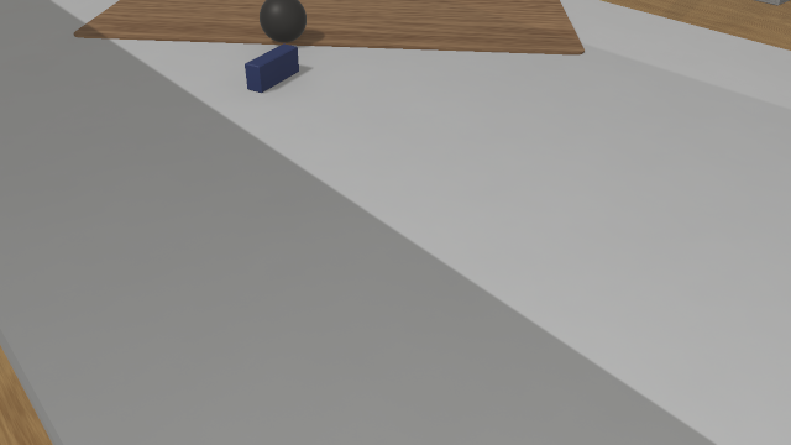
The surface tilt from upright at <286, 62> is 0 deg.
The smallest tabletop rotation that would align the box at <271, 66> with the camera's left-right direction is 63 deg.
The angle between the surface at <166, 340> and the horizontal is 0 deg.
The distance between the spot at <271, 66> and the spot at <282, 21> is 8.2 centimetres.
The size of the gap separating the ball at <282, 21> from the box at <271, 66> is 4.3 centimetres.
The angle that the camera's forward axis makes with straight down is 55 deg.
